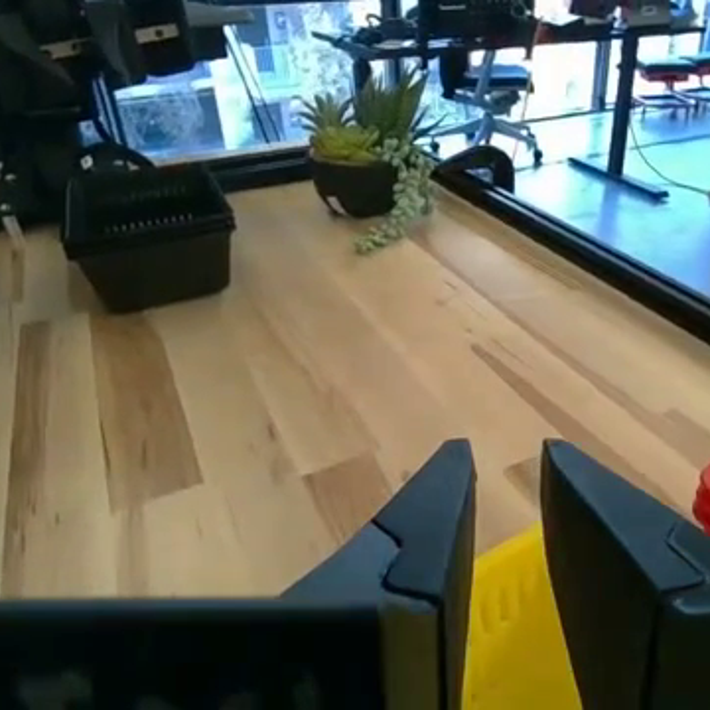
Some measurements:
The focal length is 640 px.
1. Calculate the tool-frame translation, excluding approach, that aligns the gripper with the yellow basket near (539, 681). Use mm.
The gripper should go 20 mm right and 128 mm down.
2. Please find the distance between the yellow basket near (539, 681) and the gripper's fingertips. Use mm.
Looks like 148 mm.
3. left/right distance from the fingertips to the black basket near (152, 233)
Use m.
From here, 0.21 m left.
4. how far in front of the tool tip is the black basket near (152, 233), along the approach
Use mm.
342 mm forward.
